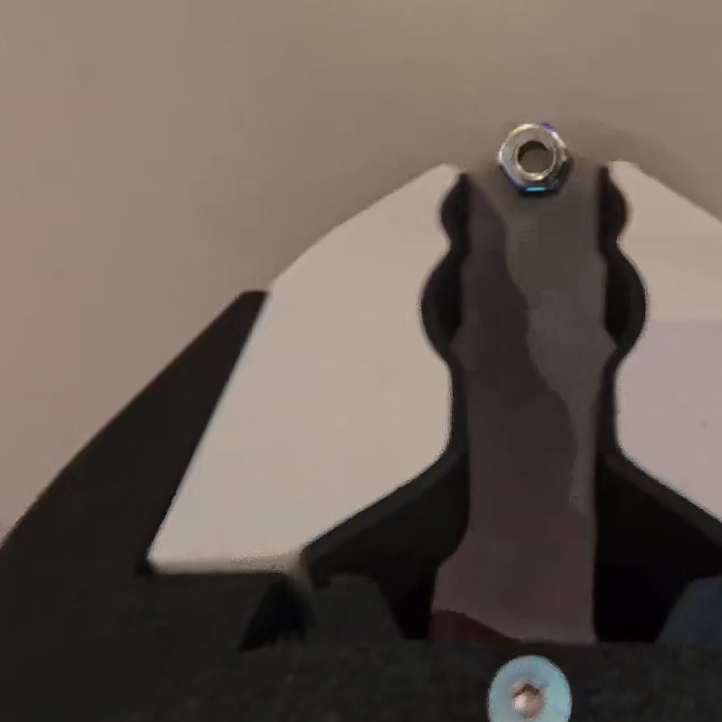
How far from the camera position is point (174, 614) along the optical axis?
0.07 meters

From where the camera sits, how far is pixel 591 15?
127 millimetres

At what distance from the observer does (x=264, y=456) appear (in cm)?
7.9

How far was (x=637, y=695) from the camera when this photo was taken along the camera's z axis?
5.2 cm

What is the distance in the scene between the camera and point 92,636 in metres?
0.07

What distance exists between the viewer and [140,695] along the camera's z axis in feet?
0.21

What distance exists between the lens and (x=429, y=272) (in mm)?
97

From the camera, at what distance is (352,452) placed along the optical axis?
77 mm

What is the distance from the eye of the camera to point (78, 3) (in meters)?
0.16
